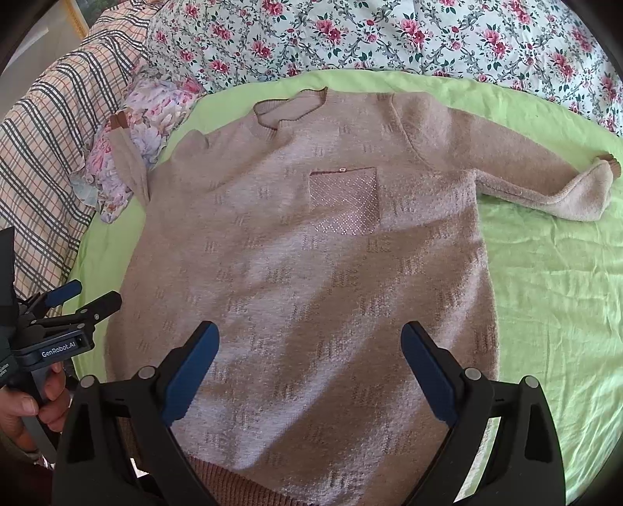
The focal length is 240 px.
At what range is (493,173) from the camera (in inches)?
8.21

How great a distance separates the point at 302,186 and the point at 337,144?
0.284 feet

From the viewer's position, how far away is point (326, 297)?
21.4 cm

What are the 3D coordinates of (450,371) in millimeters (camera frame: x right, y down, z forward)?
(50, 40, 67)

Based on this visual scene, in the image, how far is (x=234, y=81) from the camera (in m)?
0.45

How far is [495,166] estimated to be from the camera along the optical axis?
0.21 metres

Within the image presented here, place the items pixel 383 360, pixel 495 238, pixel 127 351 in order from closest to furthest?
pixel 383 360
pixel 495 238
pixel 127 351

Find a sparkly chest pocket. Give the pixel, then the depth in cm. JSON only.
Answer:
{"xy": [345, 200], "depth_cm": 26.1}

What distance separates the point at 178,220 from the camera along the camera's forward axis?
0.33m

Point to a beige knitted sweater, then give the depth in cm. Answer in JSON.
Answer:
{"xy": [311, 280], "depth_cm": 22.8}

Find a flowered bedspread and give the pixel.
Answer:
(370, 35)

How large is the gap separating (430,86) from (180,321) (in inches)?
19.00

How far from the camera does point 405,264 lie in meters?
0.20

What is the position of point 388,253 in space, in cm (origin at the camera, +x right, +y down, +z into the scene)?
(7.5, -0.4, 22.0)

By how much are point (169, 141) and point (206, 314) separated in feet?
1.65

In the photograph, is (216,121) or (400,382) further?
(216,121)

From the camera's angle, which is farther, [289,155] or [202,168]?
[202,168]

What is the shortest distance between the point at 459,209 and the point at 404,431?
202mm

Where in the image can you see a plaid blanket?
[51, 129]

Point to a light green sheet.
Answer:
(552,292)

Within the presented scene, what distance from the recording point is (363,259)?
0.23m

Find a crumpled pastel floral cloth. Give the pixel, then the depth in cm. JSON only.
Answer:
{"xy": [153, 110], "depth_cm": 45.3}

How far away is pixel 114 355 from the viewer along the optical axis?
0.754ft
